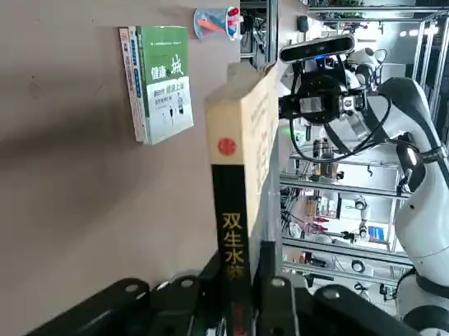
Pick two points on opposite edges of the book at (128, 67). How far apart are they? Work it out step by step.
True span ≈ 22.5 cm
Edges: (123, 28), (140, 141)
Apparent span = √((140 - 123)² + (141 - 28)²) = 114 px
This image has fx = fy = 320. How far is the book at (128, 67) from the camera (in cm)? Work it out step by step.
Distance from the camera = focal length · true span / apparent span = 320 · 22.5 / 114 = 63.2 cm
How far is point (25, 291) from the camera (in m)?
0.466
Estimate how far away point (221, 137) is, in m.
0.095
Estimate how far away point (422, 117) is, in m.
0.560
